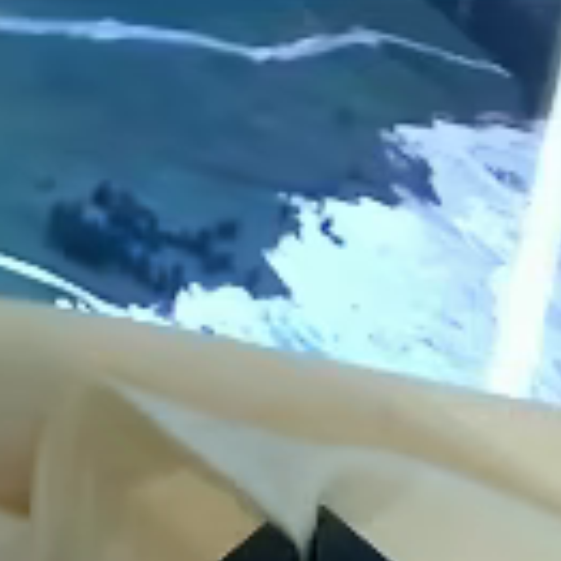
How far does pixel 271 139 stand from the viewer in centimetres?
26.3

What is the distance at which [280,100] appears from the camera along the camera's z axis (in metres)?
0.265

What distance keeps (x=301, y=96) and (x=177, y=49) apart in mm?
36

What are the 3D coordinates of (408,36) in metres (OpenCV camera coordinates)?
(0.035, -0.067, 0.290)

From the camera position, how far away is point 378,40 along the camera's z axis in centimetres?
28.4

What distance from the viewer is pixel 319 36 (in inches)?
10.75

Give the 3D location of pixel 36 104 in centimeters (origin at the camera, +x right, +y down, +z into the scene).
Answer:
(-5.4, -3.9, 23.2)

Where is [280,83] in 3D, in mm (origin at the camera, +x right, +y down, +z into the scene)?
(0, -50, 265)

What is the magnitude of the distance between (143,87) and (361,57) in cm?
6.6

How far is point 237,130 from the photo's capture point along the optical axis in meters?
0.258

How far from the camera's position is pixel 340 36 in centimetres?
27.7

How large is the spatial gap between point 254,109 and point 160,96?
0.026 m

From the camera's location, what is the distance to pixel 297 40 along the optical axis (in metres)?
0.269

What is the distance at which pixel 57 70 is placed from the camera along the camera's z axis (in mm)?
235

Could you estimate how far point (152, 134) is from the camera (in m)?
0.246
